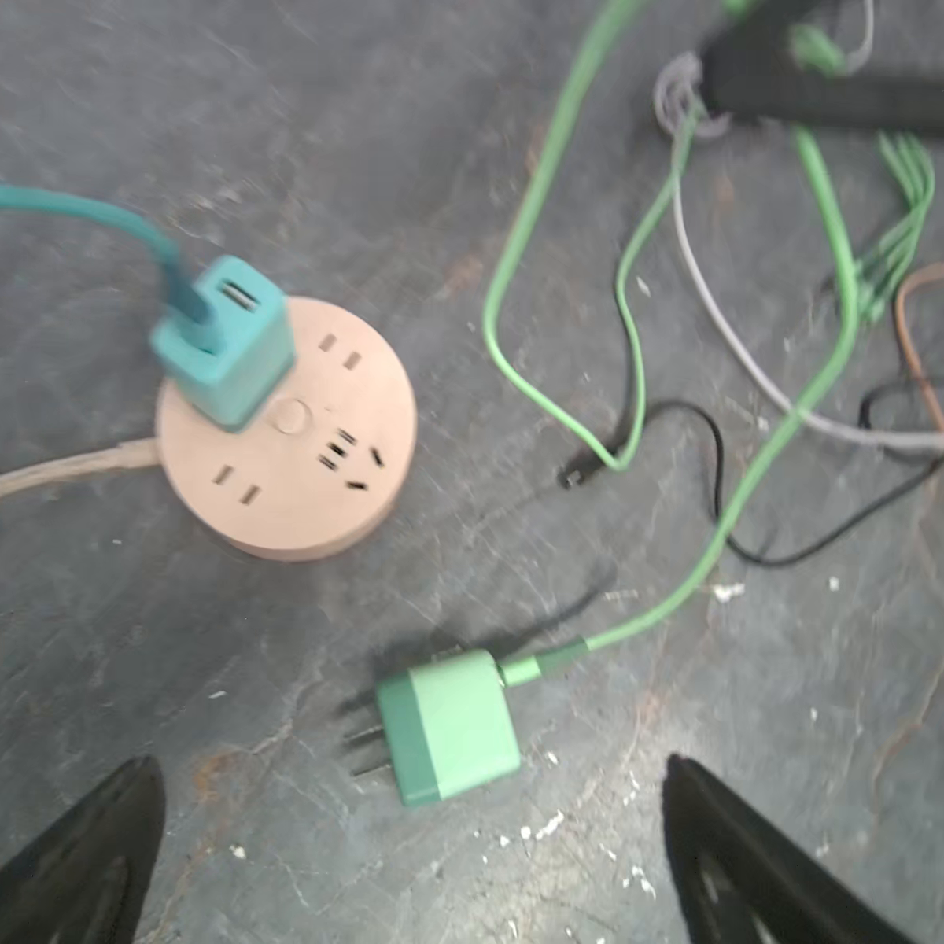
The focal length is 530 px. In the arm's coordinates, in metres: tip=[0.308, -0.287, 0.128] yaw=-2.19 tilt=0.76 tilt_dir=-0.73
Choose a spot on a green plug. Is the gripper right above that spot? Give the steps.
Green plug: at (448, 728)
Spot straight below the gripper: (378, 714)
Error right in the image: about 0.025 m
Error up in the image: about -0.004 m
Image right, in the arm's axes = (cos(yaw), sin(yaw)) = (cos(-2.19), sin(-2.19)) = (-0.580, -0.814)
Image up, in the arm's axes = (-sin(yaw), cos(yaw)) = (0.814, -0.580)
Move = error right * image right + error up * image up = 0.025 * (-0.580, -0.814) + (-0.004) * (0.814, -0.580) = (-0.018, -0.018) m
Goal = tip + move = (0.308, -0.287) + (-0.018, -0.018) = (0.290, -0.305) m
Distance to move = sqrt((-0.018)^2 + (-0.018)^2) = 0.025 m
Lined up (within 0.02 m)? 0.025 >= 0.02, so no
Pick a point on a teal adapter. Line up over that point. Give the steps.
Teal adapter: at (228, 342)
Spot straight below the gripper: (378, 714)
Error right in the image: about -0.051 m
Error up in the image: about 0.108 m
Image right, in the arm's axes = (cos(yaw), sin(yaw)) = (cos(-2.19), sin(-2.19)) = (-0.580, -0.814)
Image up, in the arm's axes = (-sin(yaw), cos(yaw)) = (0.814, -0.580)
Move = error right * image right + error up * image up = -0.051 * (-0.580, -0.814) + 0.108 * (0.814, -0.580) = (0.117, -0.021) m
Goal = tip + move = (0.308, -0.287) + (0.117, -0.021) = (0.425, -0.308) m
Distance to move = sqrt(0.117^2 + (-0.021)^2) = 0.119 m
Lined up before the move (within 0.02 m)? 0.119 >= 0.02, so no
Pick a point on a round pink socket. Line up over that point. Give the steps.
Round pink socket: at (310, 458)
Spot straight below the gripper: (378, 714)
Error right in the image: about -0.027 m
Error up in the image: about 0.088 m
Image right, in the arm's axes = (cos(yaw), sin(yaw)) = (cos(-2.19), sin(-2.19)) = (-0.580, -0.814)
Image up, in the arm's axes = (-sin(yaw), cos(yaw)) = (0.814, -0.580)
Move = error right * image right + error up * image up = -0.027 * (-0.580, -0.814) + 0.088 * (0.814, -0.580) = (0.087, -0.029) m
Goal = tip + move = (0.308, -0.287) + (0.087, -0.029) = (0.395, -0.316) m
Distance to move = sqrt(0.087^2 + (-0.029)^2) = 0.092 m
Lined up before the move (within 0.02 m)? 0.092 >= 0.02, so no
